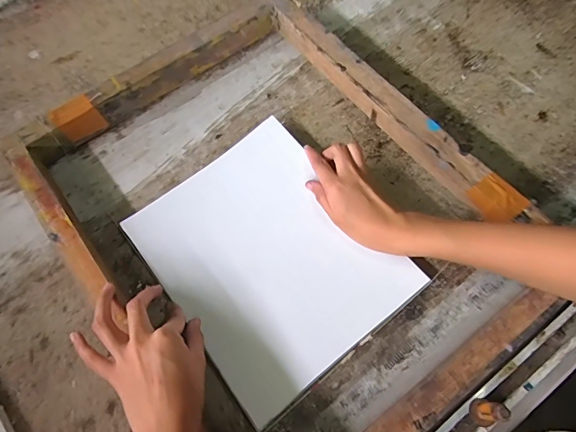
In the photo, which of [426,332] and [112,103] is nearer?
[426,332]

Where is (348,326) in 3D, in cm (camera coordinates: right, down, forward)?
(5.9, 10.9, 41.4)

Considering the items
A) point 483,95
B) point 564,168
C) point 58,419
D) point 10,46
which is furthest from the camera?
point 10,46

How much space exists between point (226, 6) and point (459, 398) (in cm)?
58.9

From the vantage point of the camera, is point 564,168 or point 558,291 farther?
point 564,168

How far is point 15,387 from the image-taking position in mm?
417

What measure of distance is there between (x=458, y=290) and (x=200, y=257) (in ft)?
0.898

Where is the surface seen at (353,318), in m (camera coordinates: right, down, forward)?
(0.065, 0.101, 0.416)

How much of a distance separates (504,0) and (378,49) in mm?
206

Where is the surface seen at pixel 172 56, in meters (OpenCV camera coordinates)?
(-0.144, -0.198, 0.528)

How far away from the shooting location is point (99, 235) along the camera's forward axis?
1.586 ft

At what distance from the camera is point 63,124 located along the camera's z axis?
0.495 meters

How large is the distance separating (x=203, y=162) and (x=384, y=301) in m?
0.272

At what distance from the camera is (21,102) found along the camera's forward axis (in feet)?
1.894

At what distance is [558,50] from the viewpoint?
56.6 cm

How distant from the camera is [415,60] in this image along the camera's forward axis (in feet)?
1.872

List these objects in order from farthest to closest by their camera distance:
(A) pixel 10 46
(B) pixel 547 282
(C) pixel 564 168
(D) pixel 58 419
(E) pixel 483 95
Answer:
(A) pixel 10 46 > (E) pixel 483 95 > (C) pixel 564 168 > (D) pixel 58 419 > (B) pixel 547 282

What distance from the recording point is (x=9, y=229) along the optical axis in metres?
0.494

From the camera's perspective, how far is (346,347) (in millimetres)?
406

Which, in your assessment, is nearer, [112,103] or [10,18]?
[112,103]

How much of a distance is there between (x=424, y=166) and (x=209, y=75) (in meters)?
0.311

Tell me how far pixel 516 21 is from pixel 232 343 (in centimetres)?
56.7

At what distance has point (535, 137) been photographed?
508mm
